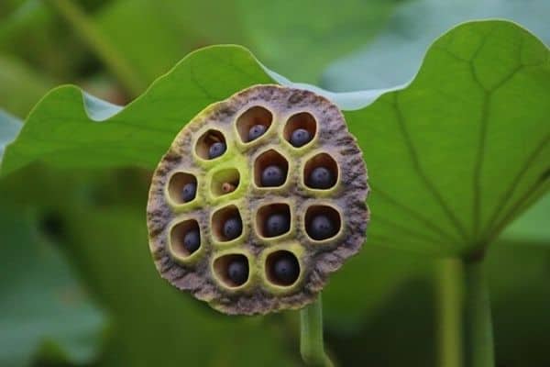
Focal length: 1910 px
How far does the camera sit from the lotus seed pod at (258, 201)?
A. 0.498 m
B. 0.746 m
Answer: B
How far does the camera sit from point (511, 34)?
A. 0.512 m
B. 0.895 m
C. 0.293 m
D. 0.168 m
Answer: B
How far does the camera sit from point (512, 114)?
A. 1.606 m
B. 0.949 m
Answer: B
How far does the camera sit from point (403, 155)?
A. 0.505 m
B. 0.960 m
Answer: B
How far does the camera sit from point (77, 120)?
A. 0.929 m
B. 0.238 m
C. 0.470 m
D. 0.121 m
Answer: A
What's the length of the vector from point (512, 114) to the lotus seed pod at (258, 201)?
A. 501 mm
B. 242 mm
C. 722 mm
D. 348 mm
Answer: B
